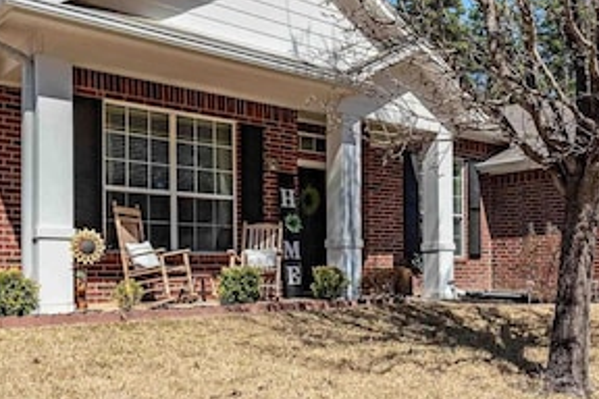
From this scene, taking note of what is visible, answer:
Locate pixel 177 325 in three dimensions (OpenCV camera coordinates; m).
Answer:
(-1.18, 1.26, 7.25)

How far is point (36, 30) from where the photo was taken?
7.75 meters

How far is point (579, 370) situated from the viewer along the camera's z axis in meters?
5.71

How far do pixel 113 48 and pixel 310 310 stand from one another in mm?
3608

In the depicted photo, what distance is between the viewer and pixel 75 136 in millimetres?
8422

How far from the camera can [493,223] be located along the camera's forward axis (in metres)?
14.2

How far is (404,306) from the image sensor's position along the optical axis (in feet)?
30.7

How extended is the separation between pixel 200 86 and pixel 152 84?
0.60 m

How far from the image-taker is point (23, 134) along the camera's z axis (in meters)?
7.90

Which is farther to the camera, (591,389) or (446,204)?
(446,204)

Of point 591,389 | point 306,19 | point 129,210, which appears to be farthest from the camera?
point 306,19

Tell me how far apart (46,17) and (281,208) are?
166 inches

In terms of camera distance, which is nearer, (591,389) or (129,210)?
(591,389)

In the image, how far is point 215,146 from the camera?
9887 mm

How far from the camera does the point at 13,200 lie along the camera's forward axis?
8.61m

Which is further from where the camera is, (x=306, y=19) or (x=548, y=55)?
(x=306, y=19)

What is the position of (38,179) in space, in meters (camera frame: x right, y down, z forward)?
(-2.56, -0.16, 7.66)

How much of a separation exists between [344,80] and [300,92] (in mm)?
1192

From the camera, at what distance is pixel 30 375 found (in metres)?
5.49

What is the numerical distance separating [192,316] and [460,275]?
279 inches

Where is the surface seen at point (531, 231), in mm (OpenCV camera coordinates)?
(4473, 611, 13509)

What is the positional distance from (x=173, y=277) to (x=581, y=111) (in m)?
5.20

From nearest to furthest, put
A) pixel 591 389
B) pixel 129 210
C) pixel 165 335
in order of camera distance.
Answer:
pixel 591 389 → pixel 165 335 → pixel 129 210
